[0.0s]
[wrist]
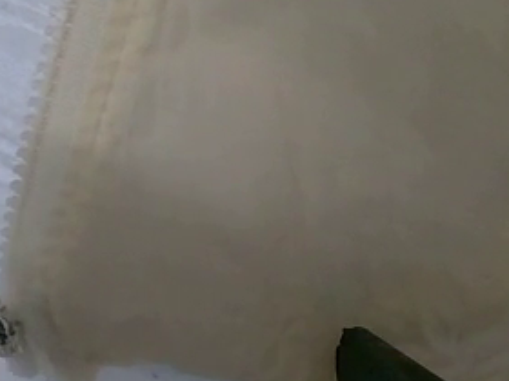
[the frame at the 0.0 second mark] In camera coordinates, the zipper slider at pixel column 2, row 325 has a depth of 16 cm.
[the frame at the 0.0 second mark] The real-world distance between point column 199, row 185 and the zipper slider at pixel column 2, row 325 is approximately 6 cm.
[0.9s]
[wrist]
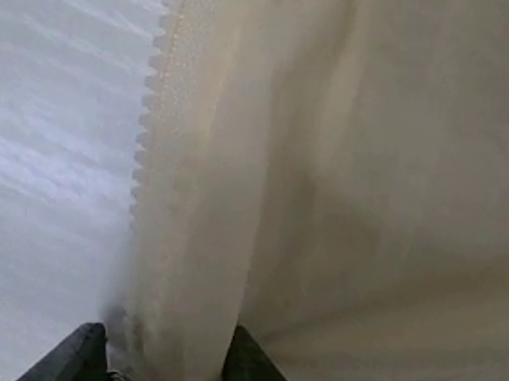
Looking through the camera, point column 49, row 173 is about 14 cm away.
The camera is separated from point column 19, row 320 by 15 cm.
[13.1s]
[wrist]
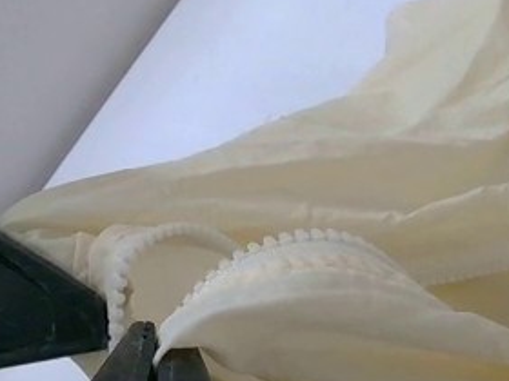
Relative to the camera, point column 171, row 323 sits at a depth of 14 cm.
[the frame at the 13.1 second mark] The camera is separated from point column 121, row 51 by 86 cm.
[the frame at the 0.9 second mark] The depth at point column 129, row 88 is 13 cm.
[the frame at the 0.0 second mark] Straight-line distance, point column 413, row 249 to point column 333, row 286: 2 cm.
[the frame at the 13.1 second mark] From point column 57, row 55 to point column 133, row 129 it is 15 cm.
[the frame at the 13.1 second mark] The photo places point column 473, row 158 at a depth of 31 cm.
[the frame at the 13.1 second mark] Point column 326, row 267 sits 16 cm from the camera.
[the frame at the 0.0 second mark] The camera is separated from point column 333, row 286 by 16 cm.
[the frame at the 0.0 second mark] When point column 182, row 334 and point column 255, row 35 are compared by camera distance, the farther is point column 182, row 334.
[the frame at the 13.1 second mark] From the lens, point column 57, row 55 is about 81 cm away.
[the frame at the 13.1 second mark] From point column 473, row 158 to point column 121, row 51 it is 62 cm.
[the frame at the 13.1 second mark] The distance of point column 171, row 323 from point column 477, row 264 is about 17 cm.
